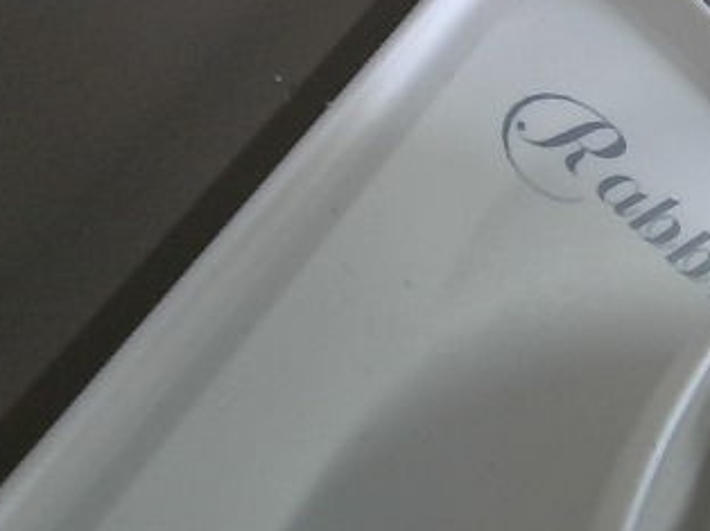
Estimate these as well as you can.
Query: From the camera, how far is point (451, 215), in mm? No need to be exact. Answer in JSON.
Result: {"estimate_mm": 210}
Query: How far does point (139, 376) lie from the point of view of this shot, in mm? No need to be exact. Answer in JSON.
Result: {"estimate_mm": 174}
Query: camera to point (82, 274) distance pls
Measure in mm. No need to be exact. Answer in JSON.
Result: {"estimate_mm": 181}
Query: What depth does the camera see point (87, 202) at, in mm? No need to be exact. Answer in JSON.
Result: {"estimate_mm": 185}
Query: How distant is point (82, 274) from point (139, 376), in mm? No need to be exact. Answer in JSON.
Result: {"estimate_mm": 21}
